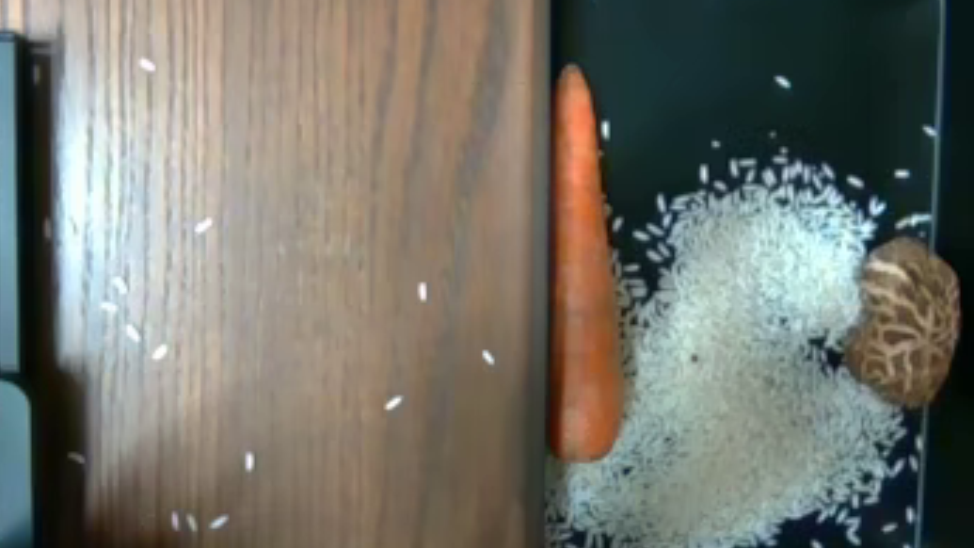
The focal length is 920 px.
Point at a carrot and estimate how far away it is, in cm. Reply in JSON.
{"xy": [588, 371], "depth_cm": 31.1}
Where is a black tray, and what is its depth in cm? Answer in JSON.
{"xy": [896, 21], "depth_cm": 35.4}
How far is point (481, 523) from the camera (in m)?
0.336
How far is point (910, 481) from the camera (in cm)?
37.0
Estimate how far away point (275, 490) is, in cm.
31.9
